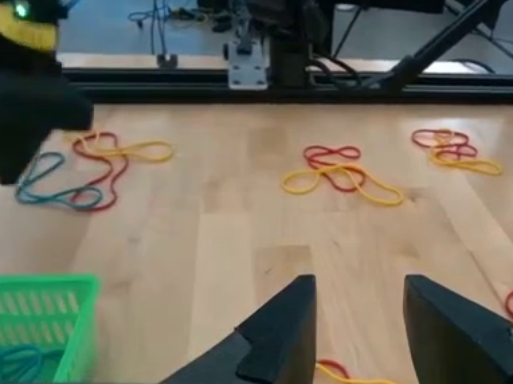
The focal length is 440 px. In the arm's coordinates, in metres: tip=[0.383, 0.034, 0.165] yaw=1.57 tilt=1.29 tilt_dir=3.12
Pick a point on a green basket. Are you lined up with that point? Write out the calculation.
Green basket: pixel (19, 309)
Where the gripper would land if it went straight down: below the picture
Error right in the picture ≈ -0.188 m
Error up in the picture ≈ 0.103 m
Picture right, in the arm's axes = (cos(yaw), sin(yaw)) = (cos(1.57), sin(1.57)) = (0.001, 1.000)
Picture up, in the arm's axes = (-sin(yaw), cos(yaw)) = (-1.000, 0.001)
Move = error right × picture right + error up × picture up = -0.188 × (0.001, 1.000) + 0.103 × (-1.000, 0.001) = (-0.103, -0.188) m
Goal = tip + move = (0.383, 0.034) + (-0.103, -0.188) = (0.280, -0.154) m
Length of the move = √((-0.103)² + (-0.188)²) = 0.214 m
Lined up (within 0.02 m)? 0.214 ≥ 0.02, so no
